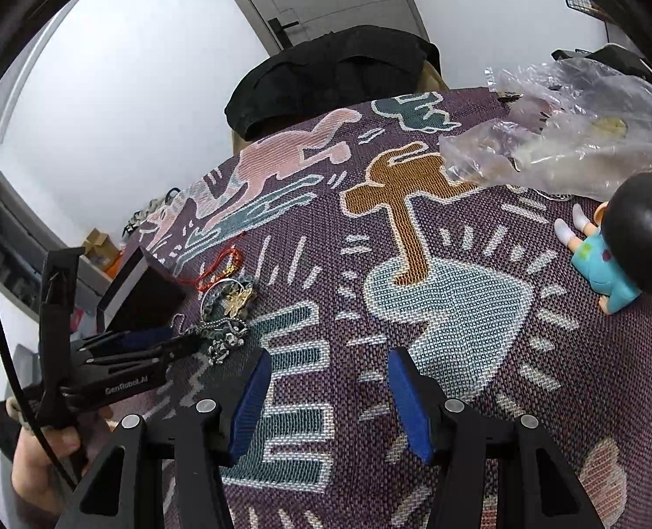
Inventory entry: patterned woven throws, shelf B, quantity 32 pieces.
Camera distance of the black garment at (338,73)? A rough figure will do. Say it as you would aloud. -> forty-six centimetres
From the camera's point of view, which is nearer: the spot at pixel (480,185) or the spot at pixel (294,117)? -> the spot at pixel (480,185)
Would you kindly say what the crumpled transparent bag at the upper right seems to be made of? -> It seems to be made of thin clear plastic.
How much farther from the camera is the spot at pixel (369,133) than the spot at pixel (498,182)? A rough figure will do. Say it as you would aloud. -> seventeen centimetres
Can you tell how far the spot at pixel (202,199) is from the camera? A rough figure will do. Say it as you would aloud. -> forty-four centimetres
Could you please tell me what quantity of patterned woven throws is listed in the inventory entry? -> The inventory entry lists 32 pieces.
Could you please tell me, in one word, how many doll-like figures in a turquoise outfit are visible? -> One
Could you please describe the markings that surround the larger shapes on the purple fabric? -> Short pale dashes
